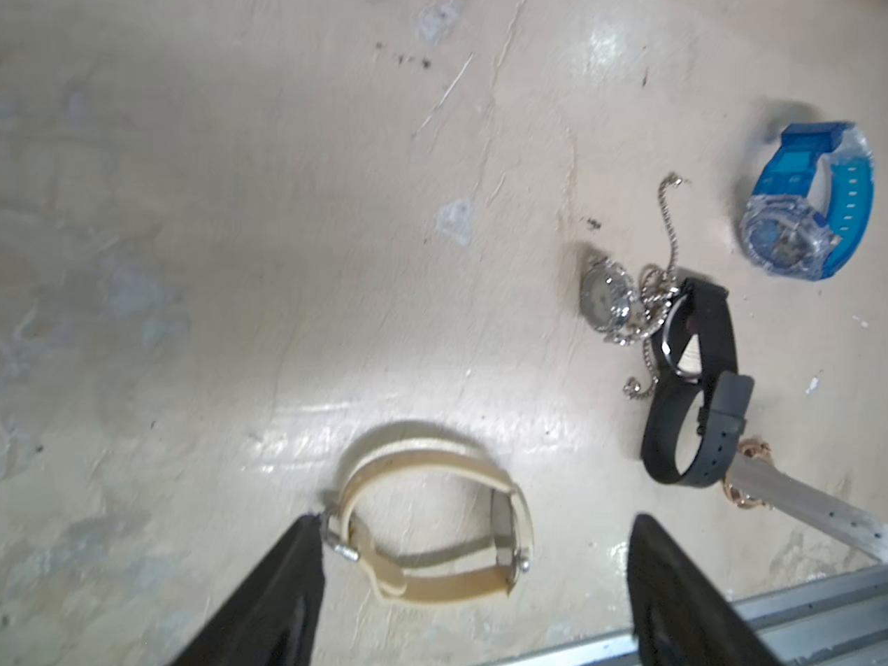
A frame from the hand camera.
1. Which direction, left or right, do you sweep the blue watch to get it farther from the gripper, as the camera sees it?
right
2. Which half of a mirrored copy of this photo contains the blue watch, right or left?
left
